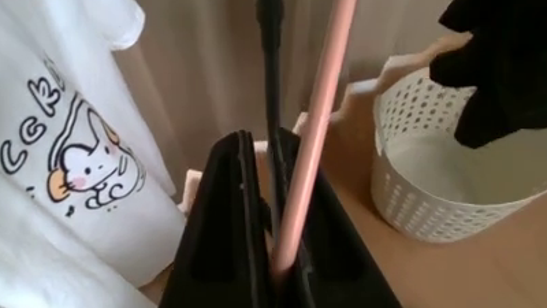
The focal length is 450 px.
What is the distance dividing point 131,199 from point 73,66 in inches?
7.85

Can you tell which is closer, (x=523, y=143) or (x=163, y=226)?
(x=163, y=226)

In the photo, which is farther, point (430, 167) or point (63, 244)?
point (430, 167)

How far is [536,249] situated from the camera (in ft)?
3.95

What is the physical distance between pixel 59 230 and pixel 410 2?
107.4cm

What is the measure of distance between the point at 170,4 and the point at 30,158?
1.330 ft

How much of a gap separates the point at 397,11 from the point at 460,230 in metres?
0.57

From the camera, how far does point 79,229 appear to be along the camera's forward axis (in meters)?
0.57

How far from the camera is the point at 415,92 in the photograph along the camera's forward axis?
3.756 feet

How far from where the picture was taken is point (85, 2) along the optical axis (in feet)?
1.89

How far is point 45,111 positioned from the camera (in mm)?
425

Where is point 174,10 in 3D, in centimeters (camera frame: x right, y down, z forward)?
(-16.9, -24.6, 75.4)

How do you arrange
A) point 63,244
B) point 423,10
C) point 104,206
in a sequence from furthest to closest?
point 423,10, point 104,206, point 63,244

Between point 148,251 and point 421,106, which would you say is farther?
point 421,106

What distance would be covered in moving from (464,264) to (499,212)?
25.8cm

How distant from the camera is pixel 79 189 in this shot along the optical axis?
0.53m

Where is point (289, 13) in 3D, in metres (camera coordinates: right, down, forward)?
(0.031, -0.293, 0.943)

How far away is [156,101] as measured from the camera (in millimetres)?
978

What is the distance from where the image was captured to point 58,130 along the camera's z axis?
44.9 centimetres

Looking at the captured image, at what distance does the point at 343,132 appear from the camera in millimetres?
1399

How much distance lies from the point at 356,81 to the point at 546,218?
0.62 metres

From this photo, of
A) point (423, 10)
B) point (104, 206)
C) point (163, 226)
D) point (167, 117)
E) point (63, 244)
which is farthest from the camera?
point (423, 10)

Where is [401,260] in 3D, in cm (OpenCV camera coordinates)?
(33.1, 27.8, 119.5)
